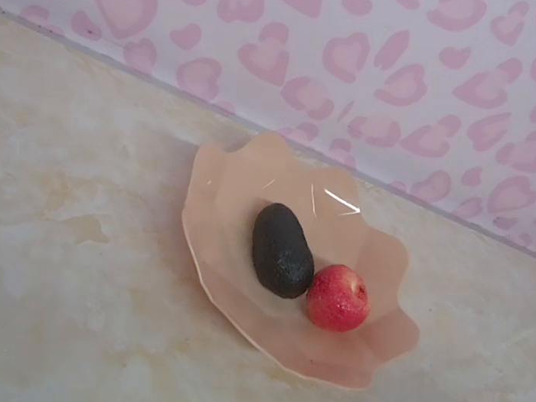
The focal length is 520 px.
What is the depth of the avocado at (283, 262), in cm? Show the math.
True size ≈ 8.5 cm
Edges: (263, 208), (296, 297)
Size in the image = sqrt((296 - 263)^2 + (297 - 208)^2) = 95 px
Depth = focal length * true size / size in the image = 520 * 8.5 / 95 = 46.5 cm
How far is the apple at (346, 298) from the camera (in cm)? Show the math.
True size ≈ 5.5 cm
Edges: (307, 298), (368, 298)
Size in the image = 368 - 307 = 61 px
Depth = focal length * true size / size in the image = 520 * 5.5 / 61 = 46.9 cm
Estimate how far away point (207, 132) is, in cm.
60.5
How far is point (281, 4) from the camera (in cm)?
58.9
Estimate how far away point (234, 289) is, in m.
0.47
